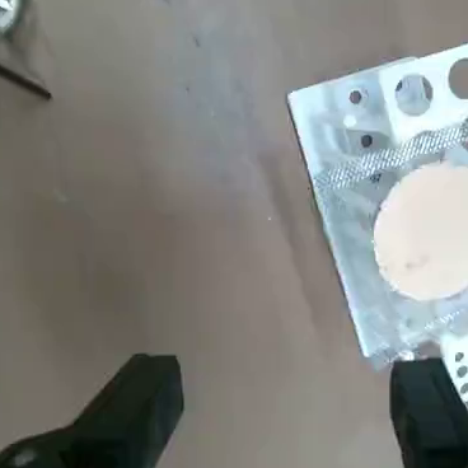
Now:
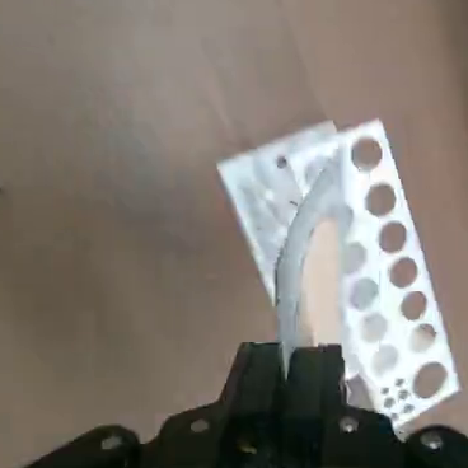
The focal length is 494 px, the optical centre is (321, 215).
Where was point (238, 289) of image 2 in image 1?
[296, 236]
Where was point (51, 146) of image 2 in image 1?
[109, 55]
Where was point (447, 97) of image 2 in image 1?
out of view
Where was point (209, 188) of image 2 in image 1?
[274, 120]
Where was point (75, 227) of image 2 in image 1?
[128, 148]
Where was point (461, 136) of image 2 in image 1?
out of view
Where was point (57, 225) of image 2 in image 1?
[109, 144]
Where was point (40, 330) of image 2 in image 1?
[81, 259]
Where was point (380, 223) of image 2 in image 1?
out of view
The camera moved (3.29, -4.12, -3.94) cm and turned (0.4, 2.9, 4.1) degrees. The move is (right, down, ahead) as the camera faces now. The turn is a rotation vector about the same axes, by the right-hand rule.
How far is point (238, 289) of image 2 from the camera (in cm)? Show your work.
In image 1: (296, 236)
Lens distortion: small
With the camera's turn undone = (296, 236) rotated by (-0.4, -2.9, -4.1) degrees = (273, 242)
Shift in y = 242 − 289 = -47 px
Pixels from centre = 242 − 215 = 27 px
Depth = (focal length × move down − pixels from centre × move ahead) / shift = (494 × (-4.12) − 27 × (-3.94)) / (-47) = (-2035.28 − (-106.38)) / (-47) = -1928.9 / (-47) = 41.0 cm
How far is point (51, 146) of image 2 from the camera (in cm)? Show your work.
In image 1: (109, 55)
Lens distortion: small
With the camera's turn undone = (109, 55) rotated by (-0.4, -2.9, -4.1) degrees = (68, 72)
Shift in y = 72 − 146 = -74 px
Pixels from centre = 72 − 215 = -143 px
Depth = (focal length × move down − pixels from centre × move ahead) / shift = (494 × (-4.12) − (-143) × (-3.94)) / (-74) = (-2035.28 − 563.42) / (-74) = -2598.7 / (-74) = 35.1 cm
